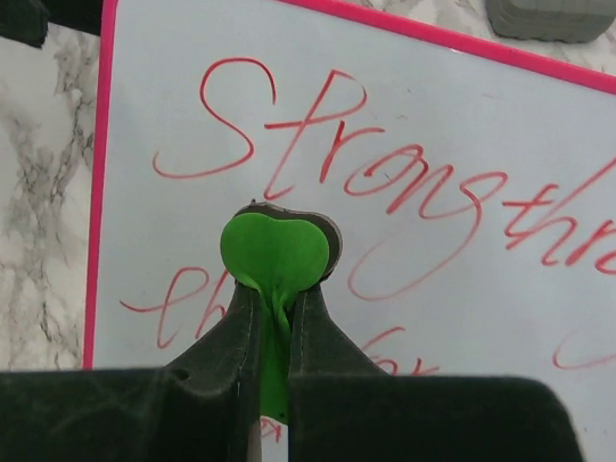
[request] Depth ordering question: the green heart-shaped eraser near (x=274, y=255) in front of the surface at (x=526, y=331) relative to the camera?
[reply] Yes.
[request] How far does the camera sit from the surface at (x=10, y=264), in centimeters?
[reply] 33.9
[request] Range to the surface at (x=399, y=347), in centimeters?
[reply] 21.7
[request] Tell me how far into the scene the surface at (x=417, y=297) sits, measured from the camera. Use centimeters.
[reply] 20.5
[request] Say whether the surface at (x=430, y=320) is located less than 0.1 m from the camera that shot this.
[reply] No.
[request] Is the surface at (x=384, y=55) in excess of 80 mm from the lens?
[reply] Yes.
